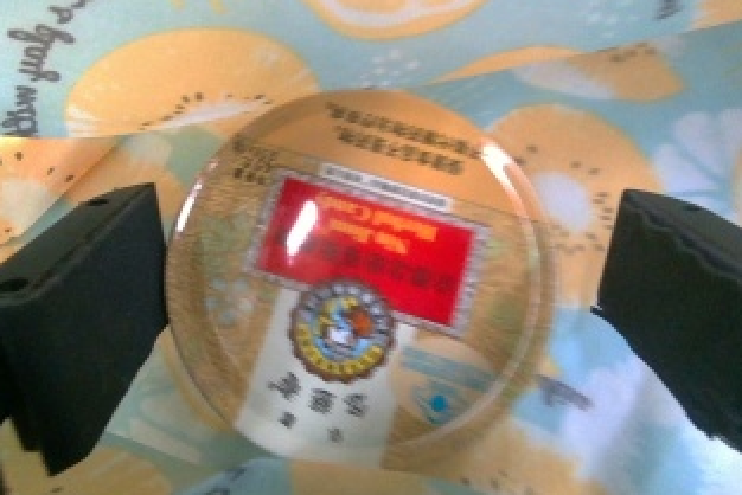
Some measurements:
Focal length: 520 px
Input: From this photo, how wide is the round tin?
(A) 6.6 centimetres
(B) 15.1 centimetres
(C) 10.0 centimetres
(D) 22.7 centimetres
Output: A
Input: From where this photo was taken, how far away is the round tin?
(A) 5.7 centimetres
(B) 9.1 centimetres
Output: B
